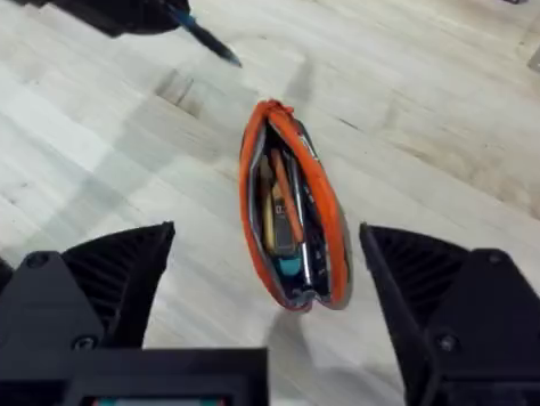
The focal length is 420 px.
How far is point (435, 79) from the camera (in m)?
0.505
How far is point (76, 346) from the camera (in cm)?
10.9
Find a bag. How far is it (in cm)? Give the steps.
Location: (294, 227)
Endpoints: (242, 216), (335, 198)
Apparent size = sqrt((335 - 242)^2 + (216 - 198)^2) = 95 px
Real size ≈ 8.9 cm
Depth = focal length * real size / apparent size = 420 * 8.9 / 95 = 39.3 cm
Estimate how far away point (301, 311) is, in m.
0.447
